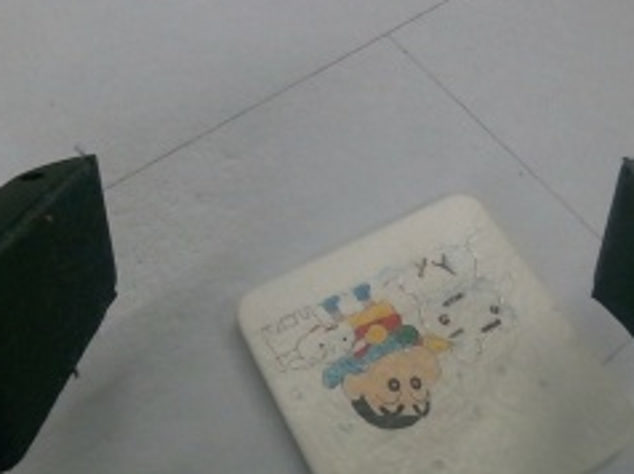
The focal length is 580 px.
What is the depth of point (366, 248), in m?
0.121
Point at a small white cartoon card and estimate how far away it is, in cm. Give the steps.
Position in the image: (456, 408)
Endpoints: (302, 451), (560, 318)
Apparent span = √((560 − 302)² + (451 − 318)²) = 290 px
Actual span ≈ 5.7 cm
Depth = focal length × actual span / apparent span = 580 × 5.7 / 290 = 11.4 cm
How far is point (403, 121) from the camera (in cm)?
14.1
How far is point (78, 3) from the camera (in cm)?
15.3
